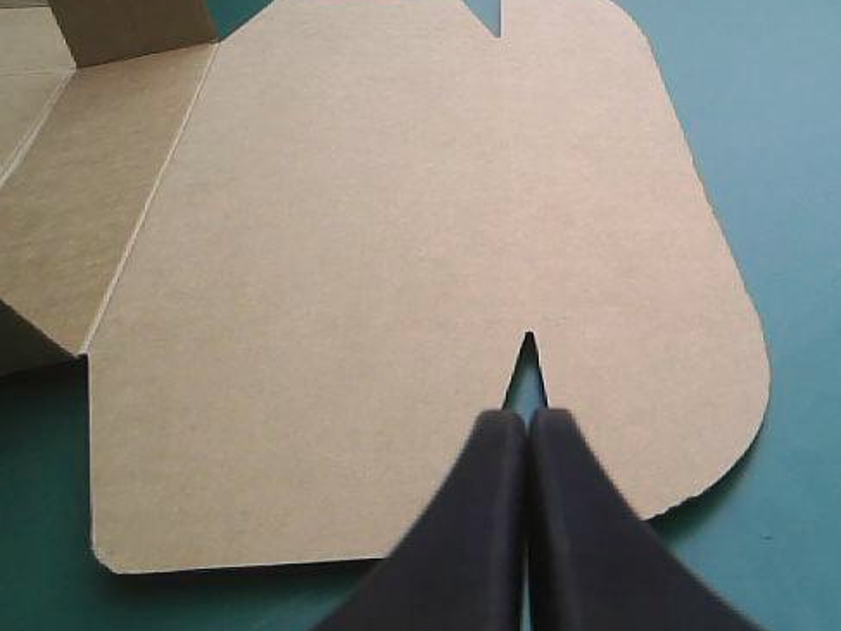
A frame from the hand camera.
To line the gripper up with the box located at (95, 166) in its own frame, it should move 0.22 m left and 0.05 m down.
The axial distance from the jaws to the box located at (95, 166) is 0.34 m.
